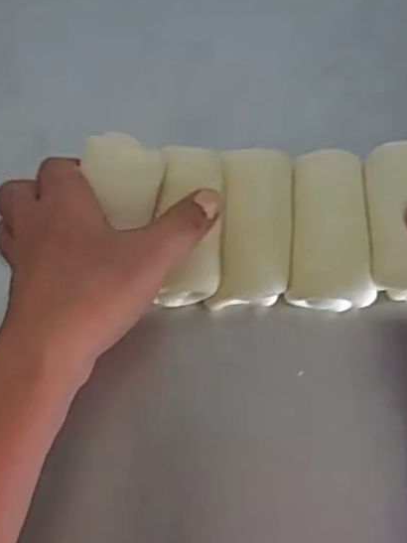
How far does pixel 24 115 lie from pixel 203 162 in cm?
13.6

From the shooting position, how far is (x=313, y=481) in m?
0.423

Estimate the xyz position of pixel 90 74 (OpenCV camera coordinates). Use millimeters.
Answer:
(-76, -129, 463)

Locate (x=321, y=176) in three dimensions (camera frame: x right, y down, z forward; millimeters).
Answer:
(67, -54, 414)

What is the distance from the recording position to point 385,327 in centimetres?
44.4

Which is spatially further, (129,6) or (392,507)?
(129,6)

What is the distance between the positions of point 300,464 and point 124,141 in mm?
224

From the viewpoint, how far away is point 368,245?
0.402 meters

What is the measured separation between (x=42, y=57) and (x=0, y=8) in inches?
1.80

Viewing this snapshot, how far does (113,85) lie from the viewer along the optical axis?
0.461 metres

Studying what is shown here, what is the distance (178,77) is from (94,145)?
0.110 metres

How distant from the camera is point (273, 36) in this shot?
47.6 cm

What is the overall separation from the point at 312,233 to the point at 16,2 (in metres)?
0.257

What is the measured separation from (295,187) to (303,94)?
83mm

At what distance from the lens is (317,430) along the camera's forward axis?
43.3 centimetres

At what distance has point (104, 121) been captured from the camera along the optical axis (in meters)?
0.455

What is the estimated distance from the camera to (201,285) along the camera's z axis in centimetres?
39.4

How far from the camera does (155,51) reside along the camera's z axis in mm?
470

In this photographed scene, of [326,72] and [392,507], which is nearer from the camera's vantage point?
[392,507]

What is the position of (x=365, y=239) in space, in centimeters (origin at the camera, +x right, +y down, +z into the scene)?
(9.1, -1.6, 40.3)
